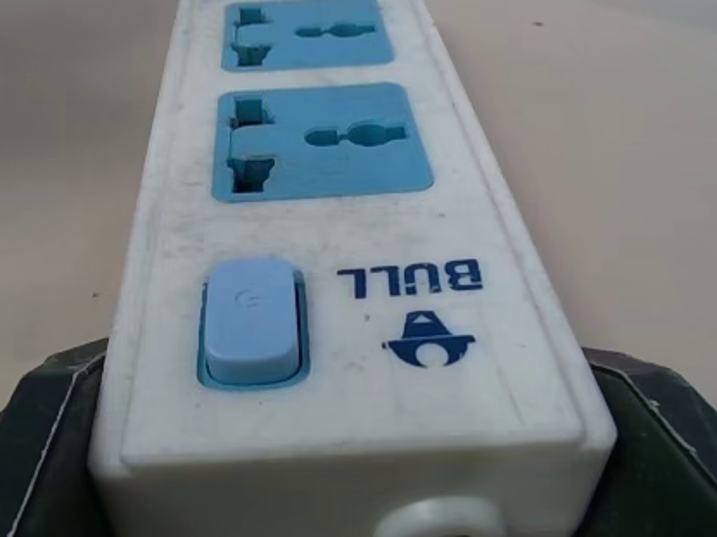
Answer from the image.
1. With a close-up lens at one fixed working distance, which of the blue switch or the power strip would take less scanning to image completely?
The blue switch.
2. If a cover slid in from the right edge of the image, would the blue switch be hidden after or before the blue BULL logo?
After.
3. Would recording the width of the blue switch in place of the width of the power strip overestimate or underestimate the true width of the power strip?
Underestimate.
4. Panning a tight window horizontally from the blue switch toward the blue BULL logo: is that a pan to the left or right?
Right.
